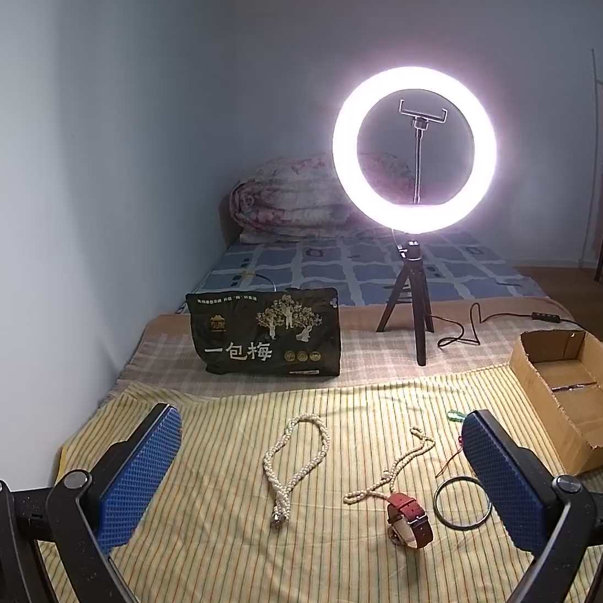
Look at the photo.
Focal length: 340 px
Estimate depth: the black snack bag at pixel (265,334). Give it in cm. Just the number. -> 51.9
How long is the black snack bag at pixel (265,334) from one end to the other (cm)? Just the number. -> 23.8
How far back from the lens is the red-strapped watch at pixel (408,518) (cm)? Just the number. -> 25.8
